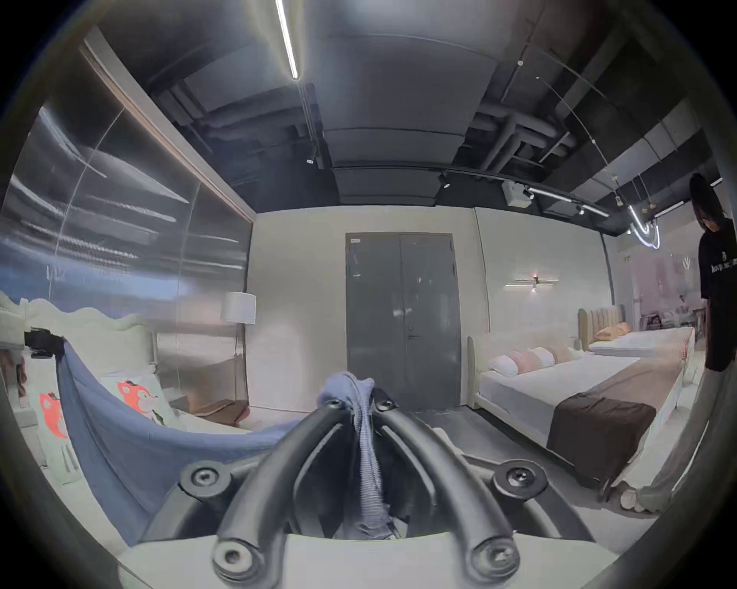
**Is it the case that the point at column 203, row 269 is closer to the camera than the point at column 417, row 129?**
nope

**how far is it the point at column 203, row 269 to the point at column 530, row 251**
14.2 ft

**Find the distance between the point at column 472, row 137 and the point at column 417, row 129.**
5.2 ft

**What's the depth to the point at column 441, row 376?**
8.3 ft

